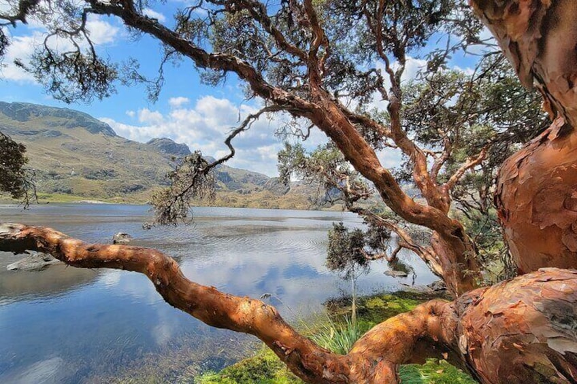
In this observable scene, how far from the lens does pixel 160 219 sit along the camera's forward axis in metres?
6.56

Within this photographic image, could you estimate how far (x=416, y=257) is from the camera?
1134 inches

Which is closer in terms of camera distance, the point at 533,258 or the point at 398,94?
the point at 533,258

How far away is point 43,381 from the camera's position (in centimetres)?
832

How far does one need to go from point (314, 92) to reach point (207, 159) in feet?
11.1

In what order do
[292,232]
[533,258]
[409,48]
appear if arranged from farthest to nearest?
[292,232] > [409,48] > [533,258]

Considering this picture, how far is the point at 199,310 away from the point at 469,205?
9.04m

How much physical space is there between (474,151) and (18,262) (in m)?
27.5

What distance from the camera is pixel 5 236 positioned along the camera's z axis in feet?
6.03

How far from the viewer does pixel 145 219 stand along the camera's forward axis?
156 feet

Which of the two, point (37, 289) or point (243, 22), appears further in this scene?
point (37, 289)

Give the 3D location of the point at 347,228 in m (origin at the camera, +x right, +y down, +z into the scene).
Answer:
(3.36, 2.10, 15.46)

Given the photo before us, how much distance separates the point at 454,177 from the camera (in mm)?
5496

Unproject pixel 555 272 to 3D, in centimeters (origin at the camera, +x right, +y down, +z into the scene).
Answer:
(108, 33, 110)

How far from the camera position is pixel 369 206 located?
10.8 metres

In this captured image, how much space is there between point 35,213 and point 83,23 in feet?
207

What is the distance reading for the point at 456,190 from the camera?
9.31 m

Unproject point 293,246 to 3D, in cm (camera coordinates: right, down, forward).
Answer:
(61, 650, 3231)

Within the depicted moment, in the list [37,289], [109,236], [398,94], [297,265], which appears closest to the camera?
[398,94]

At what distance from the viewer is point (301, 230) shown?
4984cm

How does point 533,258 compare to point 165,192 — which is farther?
point 165,192

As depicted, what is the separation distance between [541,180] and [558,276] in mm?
636

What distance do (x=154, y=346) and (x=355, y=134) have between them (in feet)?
36.5
